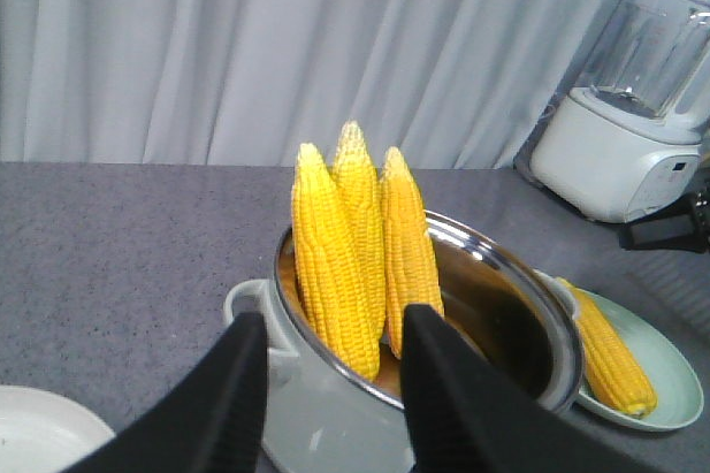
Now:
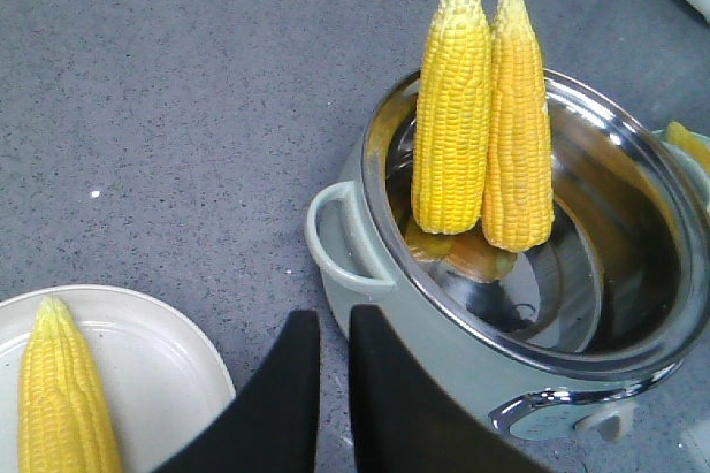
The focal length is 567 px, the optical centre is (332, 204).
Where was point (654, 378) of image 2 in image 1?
hidden
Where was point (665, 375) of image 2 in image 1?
hidden
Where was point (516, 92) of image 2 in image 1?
[402, 219]
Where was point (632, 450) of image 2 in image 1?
out of view
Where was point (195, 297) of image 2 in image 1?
[116, 414]
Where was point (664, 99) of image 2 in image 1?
[554, 268]
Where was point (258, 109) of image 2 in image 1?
[195, 260]
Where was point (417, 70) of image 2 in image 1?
hidden
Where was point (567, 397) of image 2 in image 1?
hidden
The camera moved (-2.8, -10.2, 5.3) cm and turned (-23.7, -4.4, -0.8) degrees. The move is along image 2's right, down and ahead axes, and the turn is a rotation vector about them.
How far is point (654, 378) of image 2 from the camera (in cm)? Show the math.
Same point in image 1: hidden, so can't triangulate
Depth ≈ 31.4 cm
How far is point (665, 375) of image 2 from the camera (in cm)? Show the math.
Same point in image 1: hidden, so can't triangulate
Depth ≈ 32.2 cm
